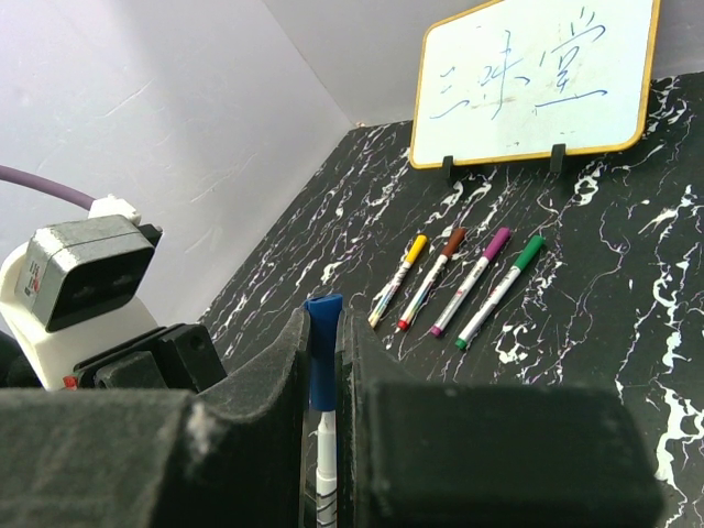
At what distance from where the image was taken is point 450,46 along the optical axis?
596 millimetres

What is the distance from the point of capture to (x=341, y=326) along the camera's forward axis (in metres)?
0.125

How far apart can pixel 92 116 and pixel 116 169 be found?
0.086 metres

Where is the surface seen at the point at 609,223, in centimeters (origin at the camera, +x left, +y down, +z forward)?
(-24.6, -4.2, 41.1)

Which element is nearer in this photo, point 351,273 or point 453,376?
point 453,376

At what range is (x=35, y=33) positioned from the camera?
61.8 centimetres

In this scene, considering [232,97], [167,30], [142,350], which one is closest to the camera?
[142,350]

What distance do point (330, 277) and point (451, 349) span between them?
248 mm

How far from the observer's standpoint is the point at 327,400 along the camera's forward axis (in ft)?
0.499

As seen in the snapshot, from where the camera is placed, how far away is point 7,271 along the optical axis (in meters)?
0.168

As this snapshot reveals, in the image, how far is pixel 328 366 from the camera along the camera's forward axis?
0.146 metres

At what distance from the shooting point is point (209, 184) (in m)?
0.800

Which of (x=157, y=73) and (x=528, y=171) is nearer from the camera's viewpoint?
(x=528, y=171)

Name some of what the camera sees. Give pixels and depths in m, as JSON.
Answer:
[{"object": "small blue cap", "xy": [321, 359], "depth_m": 0.145}, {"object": "whiteboard", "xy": [535, 81], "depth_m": 0.502}]

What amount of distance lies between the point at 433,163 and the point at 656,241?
0.981 ft

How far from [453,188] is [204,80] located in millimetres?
495

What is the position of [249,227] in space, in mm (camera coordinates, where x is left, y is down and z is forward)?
(205, -81, 859)

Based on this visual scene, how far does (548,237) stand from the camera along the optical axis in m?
0.444
